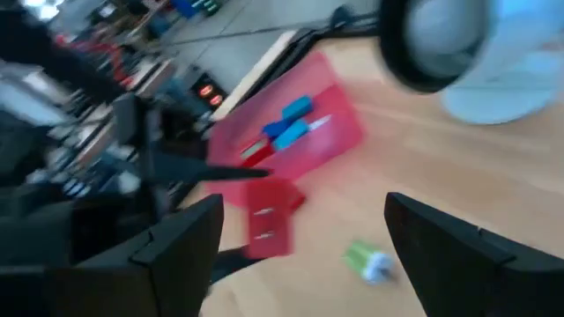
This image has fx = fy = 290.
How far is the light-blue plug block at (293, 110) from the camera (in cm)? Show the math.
Physical size ~ 5.8 cm
Edge pixels: (282, 116), (311, 102)
Size in the image = sqrt((311 - 282)**2 + (116 - 102)**2) = 32 px
Depth = focal length * physical size / size in the image = 290 * 5.8 / 32 = 52.6 cm
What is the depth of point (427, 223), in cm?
8.0
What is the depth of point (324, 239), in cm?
34.0
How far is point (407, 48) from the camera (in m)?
0.28
